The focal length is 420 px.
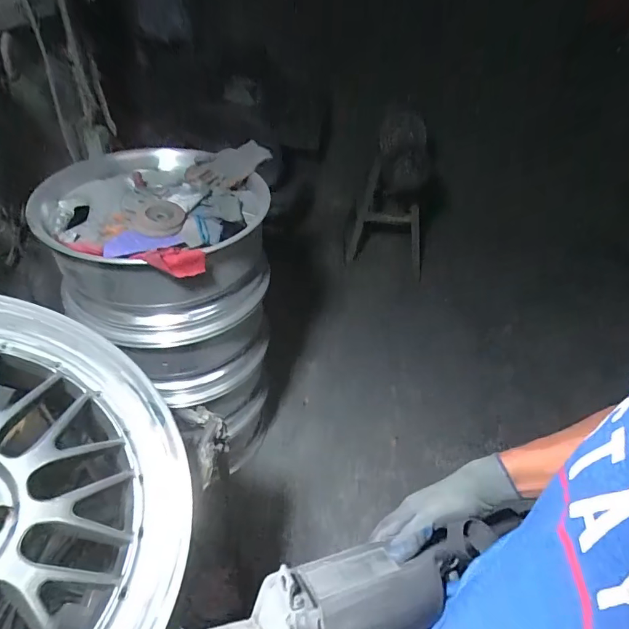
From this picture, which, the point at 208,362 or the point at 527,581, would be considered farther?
the point at 208,362

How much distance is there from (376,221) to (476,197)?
48.1 cm

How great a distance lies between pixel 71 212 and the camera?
0.935 m

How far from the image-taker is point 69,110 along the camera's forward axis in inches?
41.08

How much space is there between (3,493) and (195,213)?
0.592 m

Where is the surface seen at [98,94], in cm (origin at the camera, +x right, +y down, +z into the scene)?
(-56.5, -57.6, 110.7)

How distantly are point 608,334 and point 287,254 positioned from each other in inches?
53.85

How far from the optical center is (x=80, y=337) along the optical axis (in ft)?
1.888

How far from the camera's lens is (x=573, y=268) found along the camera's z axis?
5.553 feet

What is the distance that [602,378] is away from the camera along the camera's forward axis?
5.582 feet

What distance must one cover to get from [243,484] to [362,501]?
366mm

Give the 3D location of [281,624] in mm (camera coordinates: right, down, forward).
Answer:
(-31, 294, 401)

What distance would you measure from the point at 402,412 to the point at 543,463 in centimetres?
112.4

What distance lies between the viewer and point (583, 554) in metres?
0.240

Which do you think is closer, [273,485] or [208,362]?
[208,362]

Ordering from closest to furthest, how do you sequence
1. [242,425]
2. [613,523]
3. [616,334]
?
1. [613,523]
2. [242,425]
3. [616,334]

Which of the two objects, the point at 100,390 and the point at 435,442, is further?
the point at 435,442

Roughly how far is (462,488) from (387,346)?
1.227 meters

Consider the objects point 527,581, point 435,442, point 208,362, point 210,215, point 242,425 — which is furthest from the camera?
point 435,442

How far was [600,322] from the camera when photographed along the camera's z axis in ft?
5.845

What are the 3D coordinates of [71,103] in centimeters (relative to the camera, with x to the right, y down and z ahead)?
(-61.2, -53.0, 106.3)

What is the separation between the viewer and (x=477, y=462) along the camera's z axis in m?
0.505

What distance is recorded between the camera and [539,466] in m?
0.467
